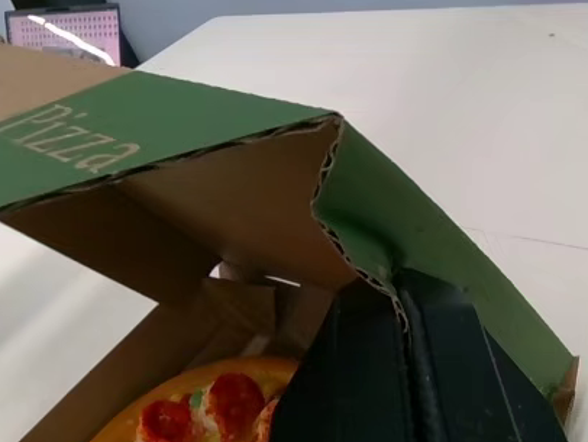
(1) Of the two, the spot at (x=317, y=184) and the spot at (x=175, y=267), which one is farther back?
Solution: The spot at (x=175, y=267)
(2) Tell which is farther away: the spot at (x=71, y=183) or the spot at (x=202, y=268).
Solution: The spot at (x=202, y=268)
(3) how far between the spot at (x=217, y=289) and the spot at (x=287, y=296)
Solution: About 49 mm
